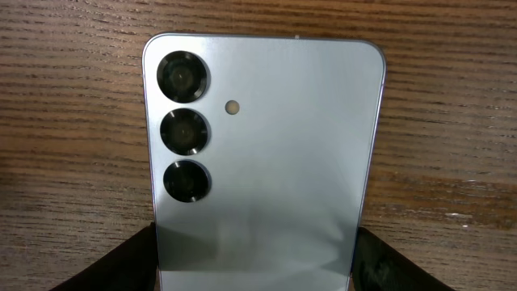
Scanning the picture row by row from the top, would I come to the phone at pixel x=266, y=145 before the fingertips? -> yes
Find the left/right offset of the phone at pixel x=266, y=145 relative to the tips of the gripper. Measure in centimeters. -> 0.4cm right
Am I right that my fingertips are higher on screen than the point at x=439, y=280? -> yes
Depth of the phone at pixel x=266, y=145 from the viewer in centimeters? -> 8.1cm
